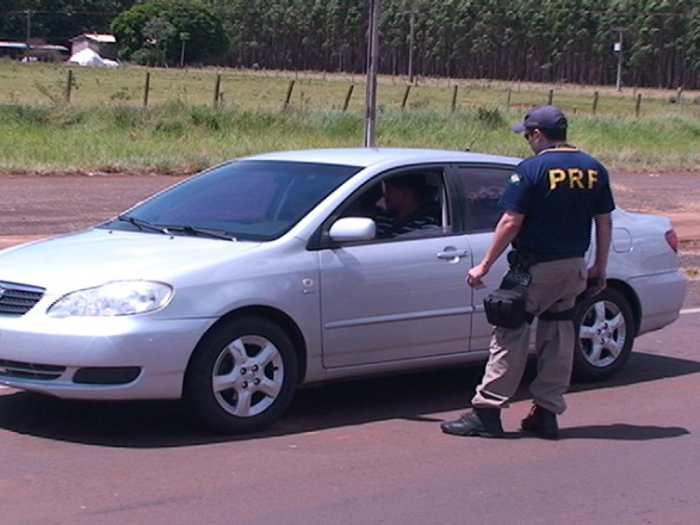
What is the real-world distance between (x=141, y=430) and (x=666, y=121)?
37524mm

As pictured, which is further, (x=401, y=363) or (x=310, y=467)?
(x=401, y=363)

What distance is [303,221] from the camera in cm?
760

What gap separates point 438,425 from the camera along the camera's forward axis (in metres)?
7.72

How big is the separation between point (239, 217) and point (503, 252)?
5.02 ft

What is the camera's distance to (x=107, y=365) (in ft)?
22.2

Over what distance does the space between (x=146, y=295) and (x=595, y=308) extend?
3276mm

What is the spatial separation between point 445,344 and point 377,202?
933 millimetres

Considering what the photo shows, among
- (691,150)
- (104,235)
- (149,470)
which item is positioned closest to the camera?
(149,470)

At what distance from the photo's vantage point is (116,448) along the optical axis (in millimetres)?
6952

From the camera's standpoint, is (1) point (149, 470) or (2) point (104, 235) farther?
(2) point (104, 235)

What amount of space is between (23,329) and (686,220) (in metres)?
15.0

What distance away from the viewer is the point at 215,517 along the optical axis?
584 cm

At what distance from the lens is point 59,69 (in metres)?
68.0

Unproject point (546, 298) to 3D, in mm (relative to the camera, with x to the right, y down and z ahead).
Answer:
(1048, 194, 7297)

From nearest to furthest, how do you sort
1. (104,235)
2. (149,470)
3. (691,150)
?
(149,470) < (104,235) < (691,150)

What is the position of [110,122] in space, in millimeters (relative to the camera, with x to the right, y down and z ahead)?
(-5562, -3251, 31710)

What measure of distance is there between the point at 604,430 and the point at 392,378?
1710 mm

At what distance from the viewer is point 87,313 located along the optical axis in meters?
6.81

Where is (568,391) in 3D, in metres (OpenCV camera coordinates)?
(1.39, 0.83, 8.74)

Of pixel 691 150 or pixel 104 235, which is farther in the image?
pixel 691 150

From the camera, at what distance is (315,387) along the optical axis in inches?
332

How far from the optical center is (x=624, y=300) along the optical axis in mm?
9014
